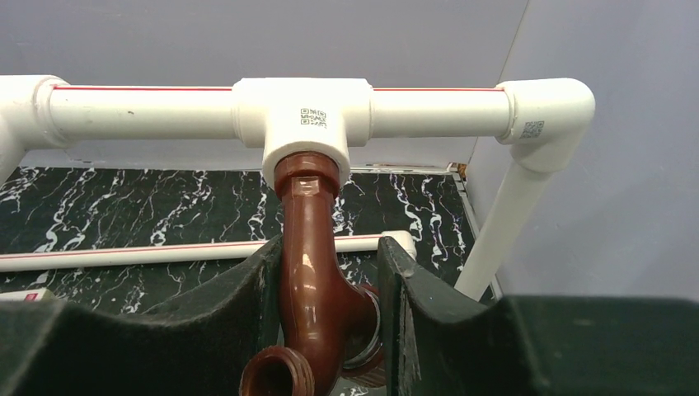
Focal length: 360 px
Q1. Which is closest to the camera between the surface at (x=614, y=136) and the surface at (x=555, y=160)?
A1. the surface at (x=555, y=160)

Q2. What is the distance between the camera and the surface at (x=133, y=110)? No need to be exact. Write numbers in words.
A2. sixteen centimetres

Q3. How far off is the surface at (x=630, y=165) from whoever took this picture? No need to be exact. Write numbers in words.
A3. thirty-four centimetres

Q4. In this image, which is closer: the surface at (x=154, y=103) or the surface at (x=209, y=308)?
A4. the surface at (x=209, y=308)

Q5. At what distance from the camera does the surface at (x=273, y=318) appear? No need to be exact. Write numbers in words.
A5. twelve centimetres

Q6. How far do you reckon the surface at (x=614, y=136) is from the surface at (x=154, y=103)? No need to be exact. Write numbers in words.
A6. forty-one centimetres

